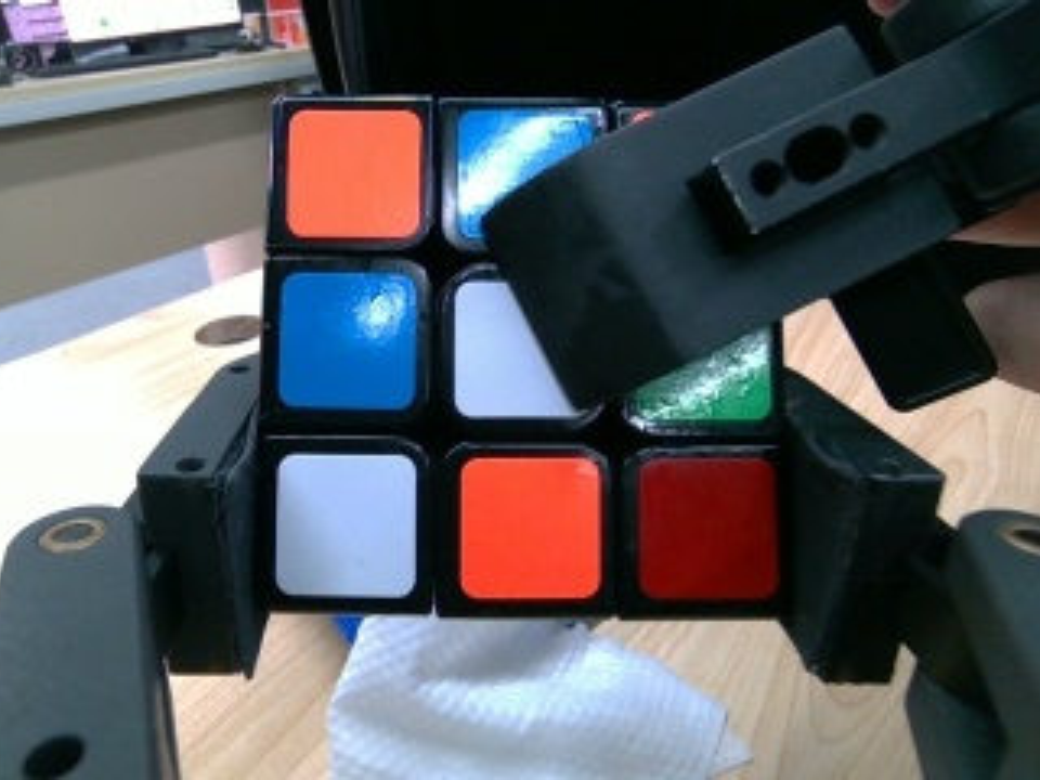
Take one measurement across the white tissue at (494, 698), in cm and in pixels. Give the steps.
Real size ≈ 10.3 cm
Endpoints: (336, 698), (706, 698)
Size in the image = 706 − 336 = 370 px
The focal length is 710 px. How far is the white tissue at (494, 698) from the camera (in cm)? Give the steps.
Depth = focal length × real size ÷ size in the image = 710 × 10.3 ÷ 370 = 19.8 cm
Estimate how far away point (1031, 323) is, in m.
0.116
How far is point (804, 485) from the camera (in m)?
0.078
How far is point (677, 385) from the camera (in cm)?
8.1
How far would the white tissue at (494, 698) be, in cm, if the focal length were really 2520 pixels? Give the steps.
Depth = focal length × real size ÷ size in the image = 2520 × 10.3 ÷ 370 = 70.2 cm
